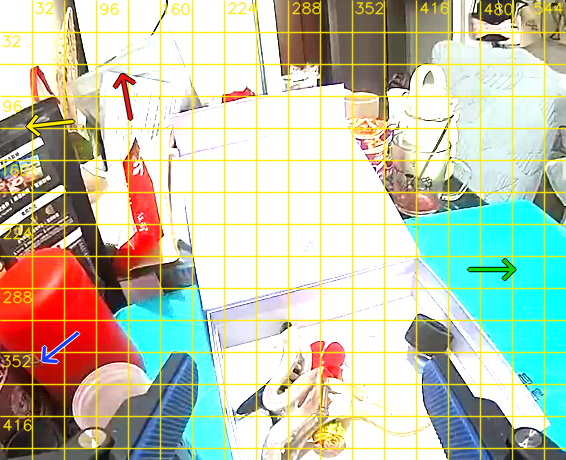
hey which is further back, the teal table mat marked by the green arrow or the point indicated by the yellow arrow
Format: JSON {"estimate": "teal table mat marked by the green arrow"}
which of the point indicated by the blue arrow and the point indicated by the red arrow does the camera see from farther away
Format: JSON {"estimate": "point indicated by the red arrow"}
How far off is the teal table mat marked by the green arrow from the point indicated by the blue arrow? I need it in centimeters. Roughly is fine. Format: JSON {"estimate_cm": 50}
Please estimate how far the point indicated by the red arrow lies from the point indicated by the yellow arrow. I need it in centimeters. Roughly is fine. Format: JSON {"estimate_cm": 24}
